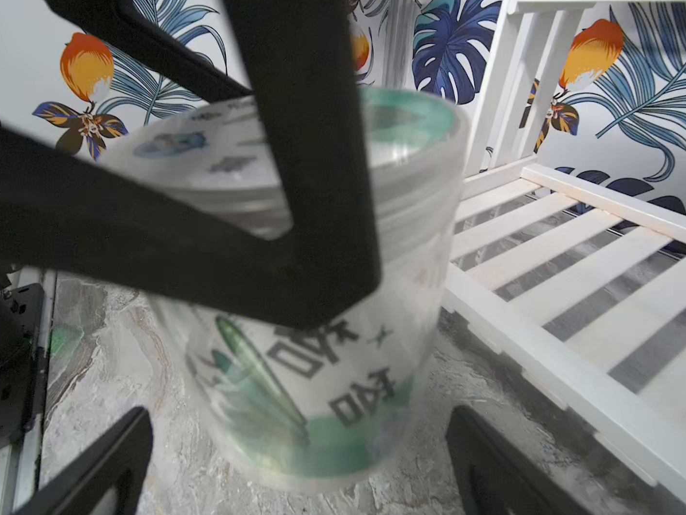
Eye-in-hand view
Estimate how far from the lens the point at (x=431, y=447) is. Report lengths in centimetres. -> 27.5 cm.
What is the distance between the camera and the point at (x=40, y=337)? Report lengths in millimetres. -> 317 mm.
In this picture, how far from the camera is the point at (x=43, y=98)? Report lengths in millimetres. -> 415 mm.
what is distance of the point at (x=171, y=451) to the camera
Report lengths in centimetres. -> 24.9 cm.
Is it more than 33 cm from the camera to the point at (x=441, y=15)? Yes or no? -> Yes.
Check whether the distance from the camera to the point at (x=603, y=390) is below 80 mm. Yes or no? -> No.
